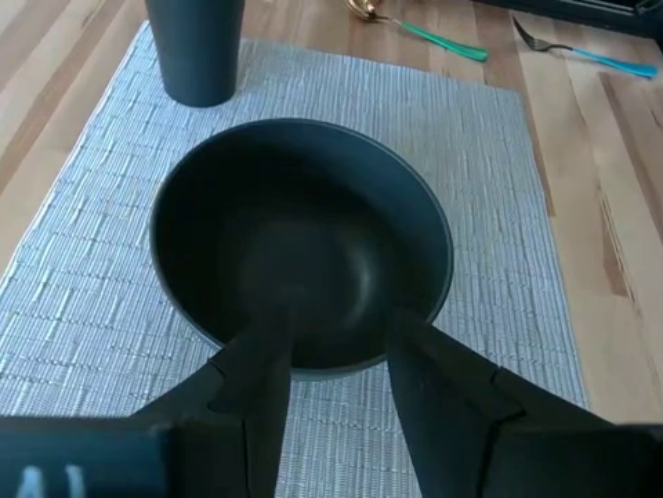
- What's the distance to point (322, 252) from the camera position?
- I'd say 29.1 cm.
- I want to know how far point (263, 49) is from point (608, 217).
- roughly 34.0 cm
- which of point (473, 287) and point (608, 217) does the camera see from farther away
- Point (608, 217) lies farther out.
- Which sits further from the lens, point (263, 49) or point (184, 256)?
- Point (263, 49), I'd say.
